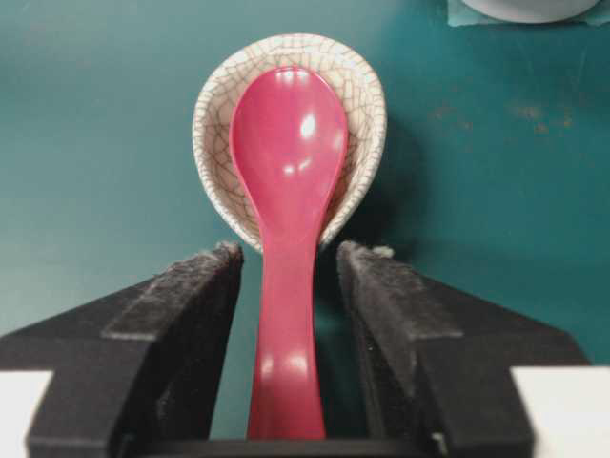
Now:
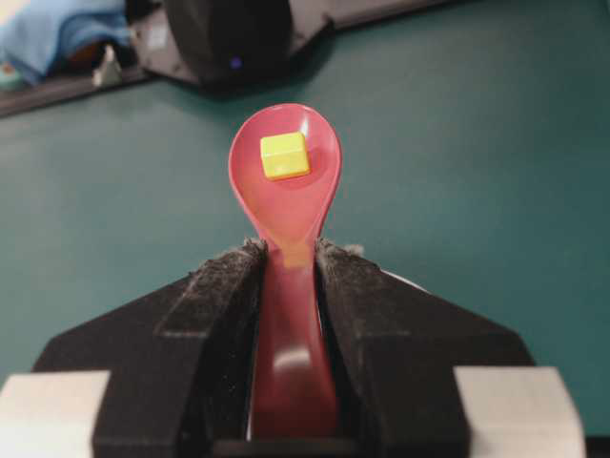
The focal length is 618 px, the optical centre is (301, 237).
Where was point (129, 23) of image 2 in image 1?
out of view
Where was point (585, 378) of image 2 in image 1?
out of view
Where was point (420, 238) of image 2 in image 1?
out of view
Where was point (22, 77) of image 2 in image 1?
out of view
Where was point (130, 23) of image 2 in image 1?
out of view
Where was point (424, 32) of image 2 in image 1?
out of view
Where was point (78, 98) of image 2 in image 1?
out of view
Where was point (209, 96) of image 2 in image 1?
out of view
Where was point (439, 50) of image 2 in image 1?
out of view
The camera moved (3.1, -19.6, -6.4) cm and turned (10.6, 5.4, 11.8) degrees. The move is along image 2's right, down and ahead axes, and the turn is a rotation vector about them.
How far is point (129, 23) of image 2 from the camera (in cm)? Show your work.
In image 1: out of view, so can't triangulate
Depth ≈ 73.2 cm
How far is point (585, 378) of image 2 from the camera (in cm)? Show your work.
In image 1: out of view, so can't triangulate
Depth ≈ 36.2 cm
